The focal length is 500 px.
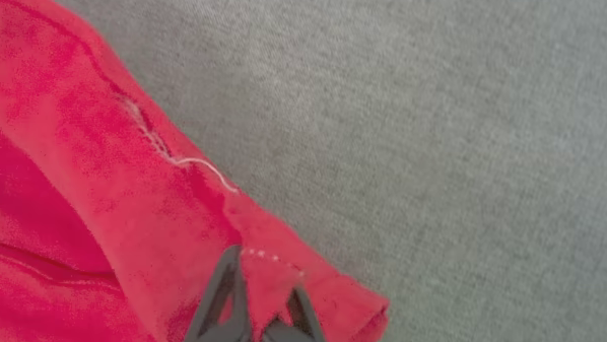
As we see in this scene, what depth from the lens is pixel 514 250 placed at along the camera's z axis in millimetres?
188

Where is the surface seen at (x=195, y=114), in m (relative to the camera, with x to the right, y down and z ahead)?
(-0.042, -0.022, 0.190)

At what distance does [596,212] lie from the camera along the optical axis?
7.58 inches

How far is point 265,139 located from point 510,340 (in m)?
0.112

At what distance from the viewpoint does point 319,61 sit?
0.644 ft

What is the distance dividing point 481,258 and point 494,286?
1.1cm

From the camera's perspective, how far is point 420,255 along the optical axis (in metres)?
0.186

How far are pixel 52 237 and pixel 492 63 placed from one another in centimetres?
17.9

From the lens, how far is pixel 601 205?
7.60 inches

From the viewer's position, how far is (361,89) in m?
0.195

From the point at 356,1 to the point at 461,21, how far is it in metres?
0.042

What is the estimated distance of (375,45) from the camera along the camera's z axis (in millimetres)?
199

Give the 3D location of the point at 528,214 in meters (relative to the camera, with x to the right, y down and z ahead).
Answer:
(0.081, 0.016, 0.191)

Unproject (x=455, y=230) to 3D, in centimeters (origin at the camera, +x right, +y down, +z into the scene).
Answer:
(5.5, 2.2, 18.8)

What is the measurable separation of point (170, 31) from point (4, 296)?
0.387 feet

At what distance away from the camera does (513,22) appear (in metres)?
0.205

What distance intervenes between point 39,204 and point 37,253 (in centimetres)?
1.8

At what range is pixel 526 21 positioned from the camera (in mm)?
206
